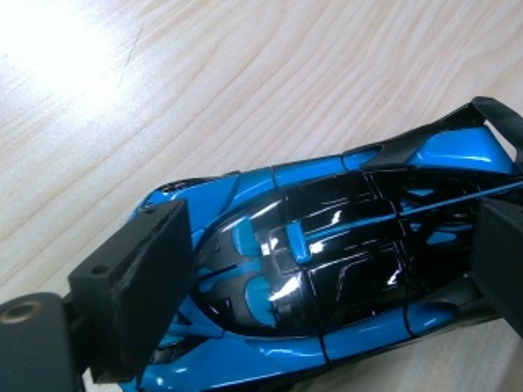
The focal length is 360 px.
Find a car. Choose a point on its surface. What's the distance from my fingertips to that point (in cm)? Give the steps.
Where the fingertips would meet: pixel (326, 219), depth ≈ 11.4 cm
Car: pixel (332, 234), depth ≈ 9.6 cm
Ahead = object depth - fingertip depth = 9.6 - 11.4 = -1.8 cm
Right of the fingertips ≈ 0.0 cm
Down from the fingertips ≈ 0.3 cm
Distance = √(ahead² + right² + down²) = √((-1.8)² + 0.0² + 0.3²) = 1.8 cm
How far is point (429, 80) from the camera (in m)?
0.172
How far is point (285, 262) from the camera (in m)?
0.096
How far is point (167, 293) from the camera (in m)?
0.076
